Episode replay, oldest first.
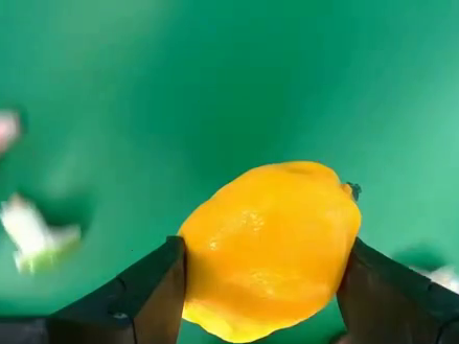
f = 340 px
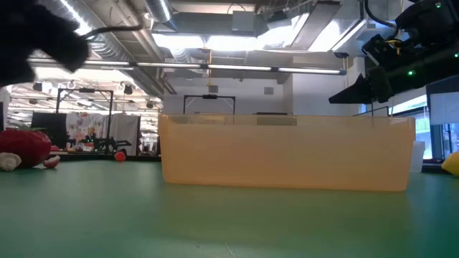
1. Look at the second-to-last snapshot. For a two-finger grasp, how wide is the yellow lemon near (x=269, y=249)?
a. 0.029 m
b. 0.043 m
b
